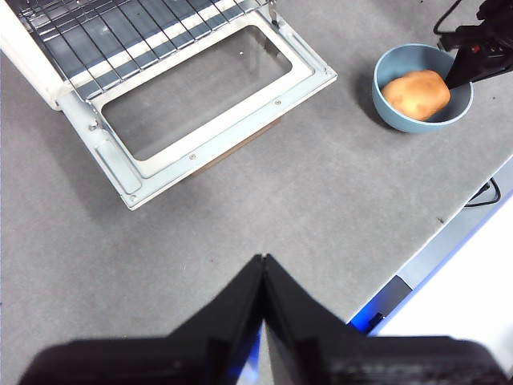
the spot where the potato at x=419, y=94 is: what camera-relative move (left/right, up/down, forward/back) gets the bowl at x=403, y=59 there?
0.8 cm right, 5.3 cm down, 2.9 cm back.
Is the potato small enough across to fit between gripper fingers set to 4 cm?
No.
